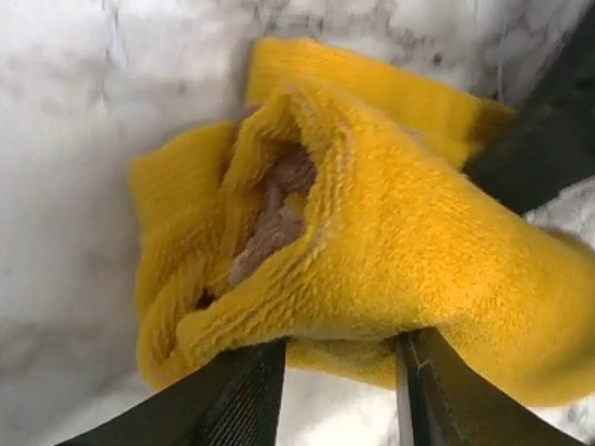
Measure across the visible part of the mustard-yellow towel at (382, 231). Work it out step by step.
Physical size ≈ 7.7 cm
Edges: (375, 383), (390, 67)
Size in the image = √((390 - 375)² + (383 - 67)²) = 316 px
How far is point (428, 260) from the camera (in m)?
0.13
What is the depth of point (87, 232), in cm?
12.8
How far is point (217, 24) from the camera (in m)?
0.14
